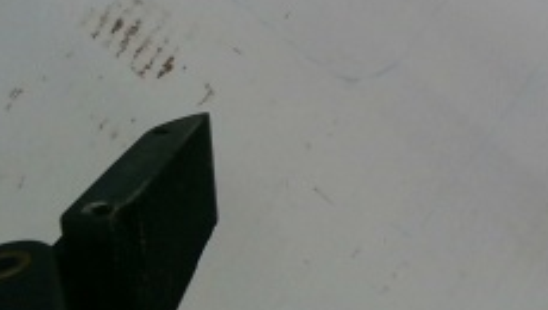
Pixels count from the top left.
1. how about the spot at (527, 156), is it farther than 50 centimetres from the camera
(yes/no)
no
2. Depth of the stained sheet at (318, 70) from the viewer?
32.6 centimetres
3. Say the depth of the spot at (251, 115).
33.2 centimetres
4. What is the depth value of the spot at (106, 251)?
7.2 centimetres
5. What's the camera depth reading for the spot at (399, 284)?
30.8 centimetres
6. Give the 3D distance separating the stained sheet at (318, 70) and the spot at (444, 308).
16.4 centimetres
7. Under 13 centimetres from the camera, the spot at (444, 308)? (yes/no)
no
